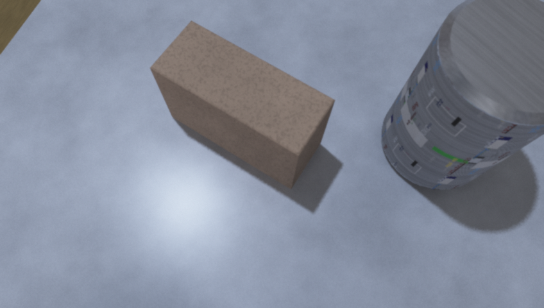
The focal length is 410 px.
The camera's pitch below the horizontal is 69 deg.
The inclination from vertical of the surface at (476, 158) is 0 deg.
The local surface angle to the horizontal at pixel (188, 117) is 90 deg.
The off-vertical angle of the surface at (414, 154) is 0 deg.
